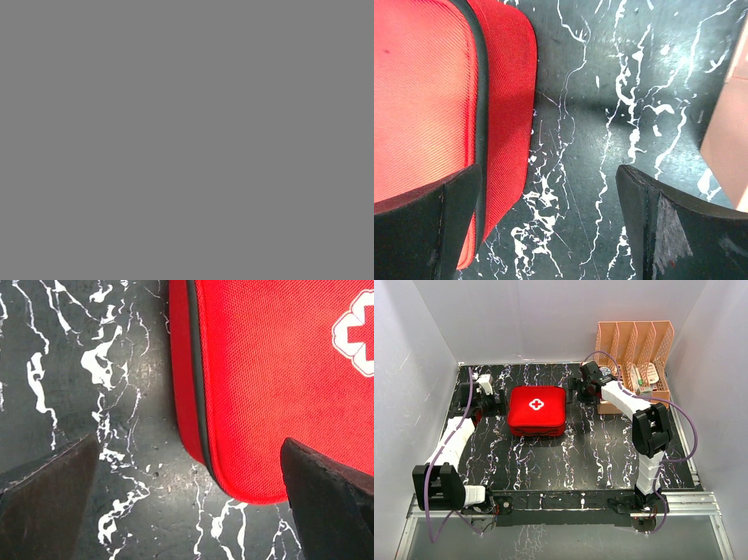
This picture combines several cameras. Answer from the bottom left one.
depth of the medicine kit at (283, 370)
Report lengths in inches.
I'd estimate 8 in.
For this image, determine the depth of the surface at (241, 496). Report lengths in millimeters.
205 mm from the camera.
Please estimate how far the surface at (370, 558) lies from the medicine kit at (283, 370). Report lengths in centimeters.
Somewhere around 15 cm.
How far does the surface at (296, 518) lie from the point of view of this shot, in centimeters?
Roughly 13 cm from the viewpoint.
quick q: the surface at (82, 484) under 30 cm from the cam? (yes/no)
Yes
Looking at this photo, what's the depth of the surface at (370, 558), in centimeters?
Looks like 8 cm.
